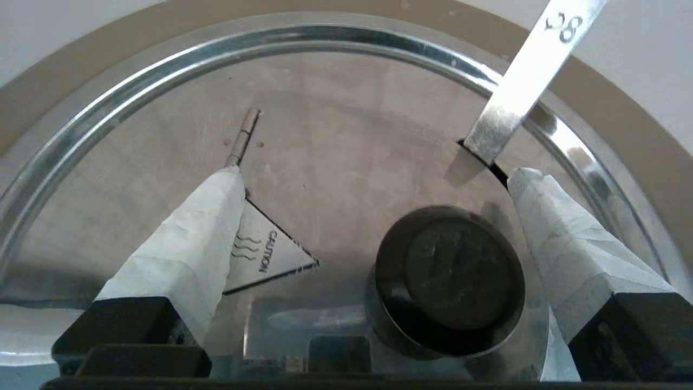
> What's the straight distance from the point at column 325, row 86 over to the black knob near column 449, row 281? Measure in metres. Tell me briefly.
About 0.103 m apart.
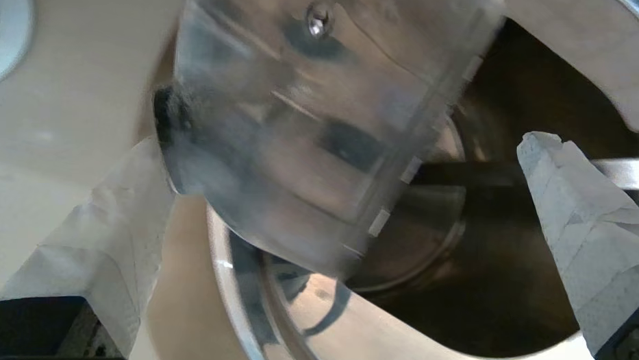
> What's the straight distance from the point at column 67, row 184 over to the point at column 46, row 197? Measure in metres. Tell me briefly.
About 0.009 m apart.
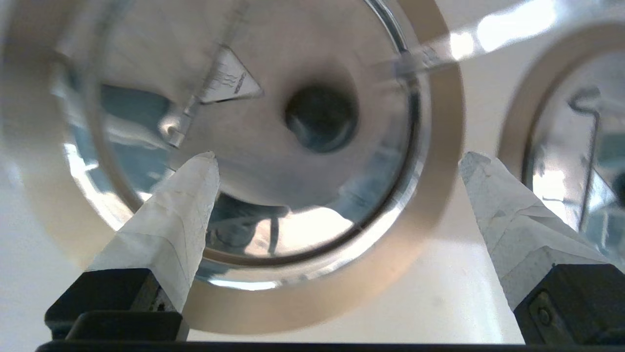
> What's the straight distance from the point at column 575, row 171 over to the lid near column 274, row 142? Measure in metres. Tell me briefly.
About 0.280 m apart.
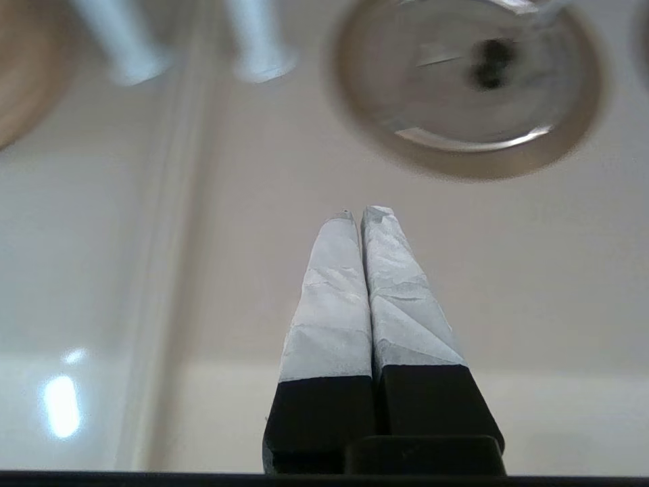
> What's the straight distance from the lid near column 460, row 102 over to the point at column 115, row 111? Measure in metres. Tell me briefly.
About 0.397 m apart.
